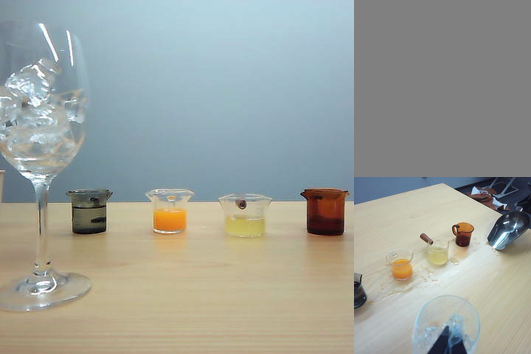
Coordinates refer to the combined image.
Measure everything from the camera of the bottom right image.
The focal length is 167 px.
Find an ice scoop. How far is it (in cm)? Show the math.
Location: (509, 230)
Opposite edges: (488, 243), (526, 213)
Size in the image = √((526 − 488)² + (243 − 213)²) = 48 px
True size ≈ 17.2 cm
Distance = focal length × true size / size in the image = 167 × 17.2 / 48 = 59.8 cm
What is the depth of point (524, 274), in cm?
52.0
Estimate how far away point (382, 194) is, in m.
1.851
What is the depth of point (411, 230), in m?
0.589
